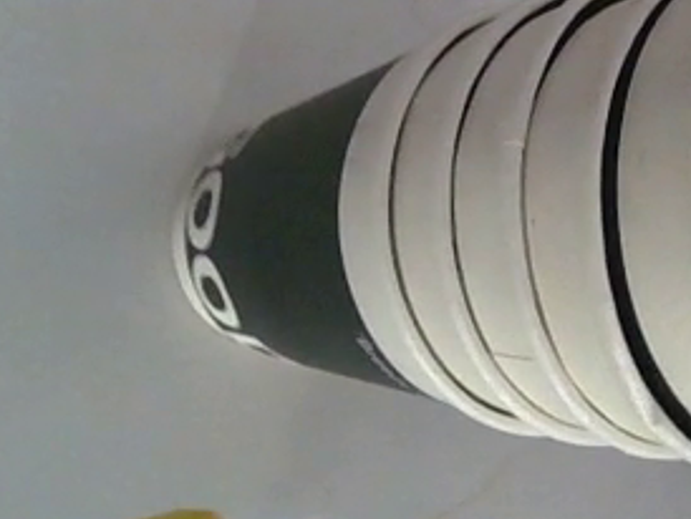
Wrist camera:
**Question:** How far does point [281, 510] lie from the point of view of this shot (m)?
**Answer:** 0.288 meters

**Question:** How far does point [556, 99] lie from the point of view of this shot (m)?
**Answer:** 0.139 meters

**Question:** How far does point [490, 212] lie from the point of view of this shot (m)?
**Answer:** 0.142 meters

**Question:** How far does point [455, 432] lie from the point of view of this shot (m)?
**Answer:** 0.326 meters

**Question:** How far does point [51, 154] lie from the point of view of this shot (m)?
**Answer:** 0.254 meters

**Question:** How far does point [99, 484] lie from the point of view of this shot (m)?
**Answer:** 0.259 meters

